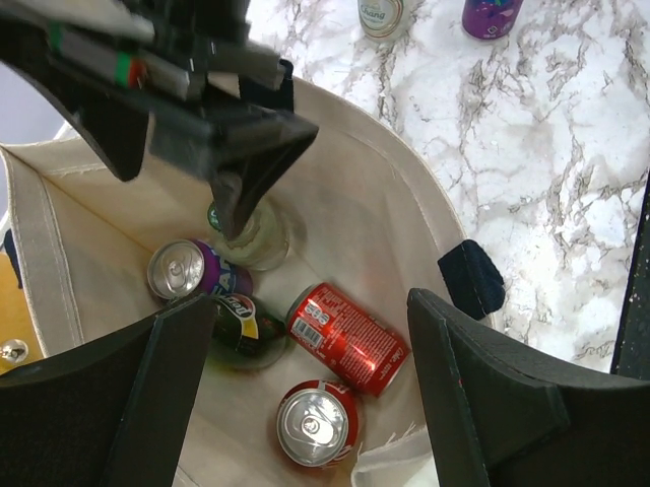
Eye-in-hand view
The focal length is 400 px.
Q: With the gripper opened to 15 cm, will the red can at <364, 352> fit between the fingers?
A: yes
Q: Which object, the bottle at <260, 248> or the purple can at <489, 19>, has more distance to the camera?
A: The purple can is the farther one.
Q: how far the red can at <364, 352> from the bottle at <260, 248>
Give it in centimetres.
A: Roughly 13.7 cm in a straight line.
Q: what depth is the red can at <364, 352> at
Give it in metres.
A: The camera is 0.353 m from the red can at <364, 352>.
